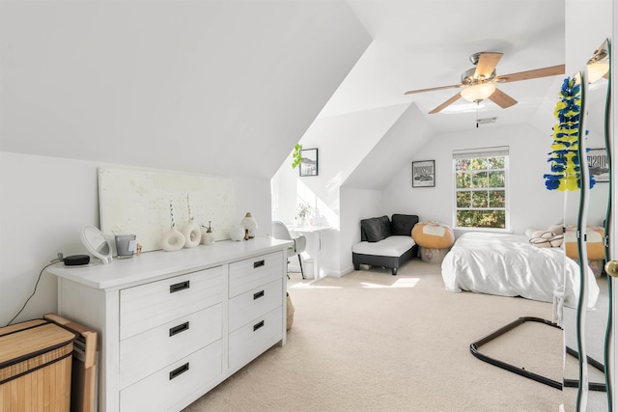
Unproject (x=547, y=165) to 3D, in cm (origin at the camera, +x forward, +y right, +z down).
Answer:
(480, 391, -66)

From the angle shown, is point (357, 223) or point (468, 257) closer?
point (468, 257)

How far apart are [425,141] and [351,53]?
383cm

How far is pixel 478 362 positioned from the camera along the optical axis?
2.08m

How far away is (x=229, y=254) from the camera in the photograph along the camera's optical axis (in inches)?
71.0

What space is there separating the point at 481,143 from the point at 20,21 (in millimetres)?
6038

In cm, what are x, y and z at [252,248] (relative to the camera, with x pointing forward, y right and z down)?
(201, -39, 29)

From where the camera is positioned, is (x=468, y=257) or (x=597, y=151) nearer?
(x=597, y=151)

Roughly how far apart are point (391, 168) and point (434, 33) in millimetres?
3353

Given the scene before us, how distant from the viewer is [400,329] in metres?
2.61

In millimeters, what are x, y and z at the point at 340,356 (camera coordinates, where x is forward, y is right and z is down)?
(2148, 230, 1102)

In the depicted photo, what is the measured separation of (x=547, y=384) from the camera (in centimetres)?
181

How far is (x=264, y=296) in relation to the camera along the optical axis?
2.08 metres

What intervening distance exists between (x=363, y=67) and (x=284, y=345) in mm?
2644

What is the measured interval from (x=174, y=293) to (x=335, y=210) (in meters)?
3.18

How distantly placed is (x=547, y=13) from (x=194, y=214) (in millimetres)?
2903

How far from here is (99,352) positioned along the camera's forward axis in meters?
1.23

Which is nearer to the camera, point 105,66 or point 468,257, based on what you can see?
point 105,66

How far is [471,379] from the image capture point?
1884 mm

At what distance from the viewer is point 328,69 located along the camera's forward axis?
228cm

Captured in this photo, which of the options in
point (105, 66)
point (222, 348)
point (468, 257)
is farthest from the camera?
point (468, 257)

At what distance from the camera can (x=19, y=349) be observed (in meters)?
1.06

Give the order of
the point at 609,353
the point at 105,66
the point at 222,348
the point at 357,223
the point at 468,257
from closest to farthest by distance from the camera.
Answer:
the point at 609,353, the point at 105,66, the point at 222,348, the point at 468,257, the point at 357,223
